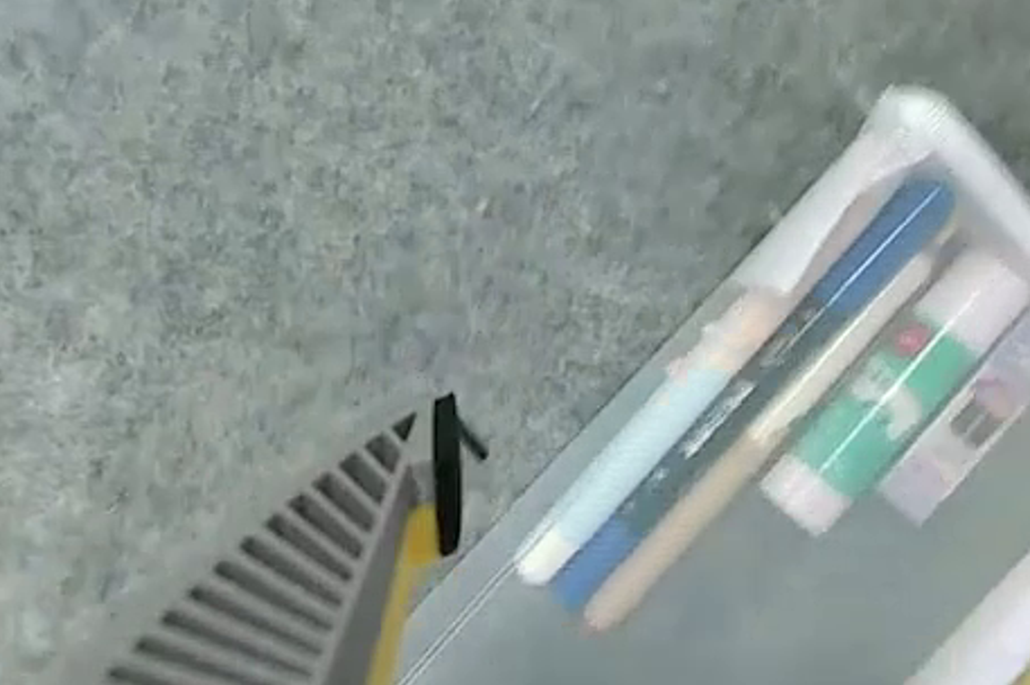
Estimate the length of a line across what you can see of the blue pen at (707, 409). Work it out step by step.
Physical size ≈ 14.4 cm
Endpoints: (526, 578), (947, 187)
Apparent size = √((947 − 526)² + (578 − 187)²) = 575 px
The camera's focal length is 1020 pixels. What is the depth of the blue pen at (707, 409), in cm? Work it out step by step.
Depth = focal length × physical size / apparent size = 1020 × 14.4 / 575 = 25.5 cm
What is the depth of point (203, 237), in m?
0.24
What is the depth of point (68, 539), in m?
0.24
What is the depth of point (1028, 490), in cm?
26.7
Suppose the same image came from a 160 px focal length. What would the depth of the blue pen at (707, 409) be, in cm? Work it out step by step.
Depth = focal length × physical size / apparent size = 160 × 14.4 / 575 = 4.0 cm
